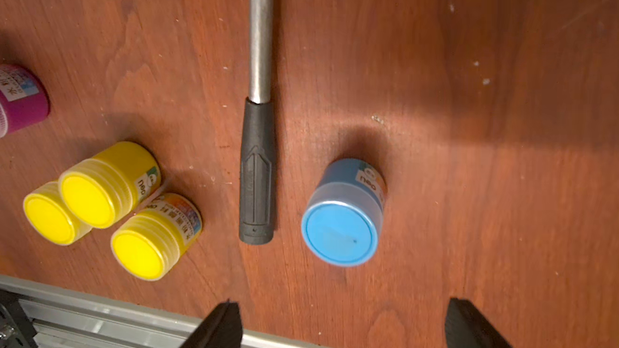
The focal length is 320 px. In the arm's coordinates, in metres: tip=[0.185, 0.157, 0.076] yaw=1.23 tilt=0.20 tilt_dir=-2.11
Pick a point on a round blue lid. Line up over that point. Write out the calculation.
Round blue lid: at (337, 229)
Going straight down, the gripper lands at: (365, 237)
Gap right in the image ≈ -0.011 m
Gap up in the image ≈ 0.001 m
Image right, in the arm's axes = (cos(yaw), sin(yaw)) = (cos(1.23), sin(1.23)) = (0.334, 0.942)
Image up, in the arm's axes = (-sin(yaw), cos(yaw)) = (-0.942, 0.334)
Move = gap right · image right + gap up · image up = -0.011 · (0.334, 0.942) + 0.001 · (-0.942, 0.334) = (-0.005, -0.010) m
Goal = tip + move = (0.185, 0.157) + (-0.005, -0.010) = (0.180, 0.147) m
Length of the move = √((-0.005)² + (-0.010)²) = 0.011 m
Lined up before moving (within 0.02 m)? 0.011 < 0.02, so yes
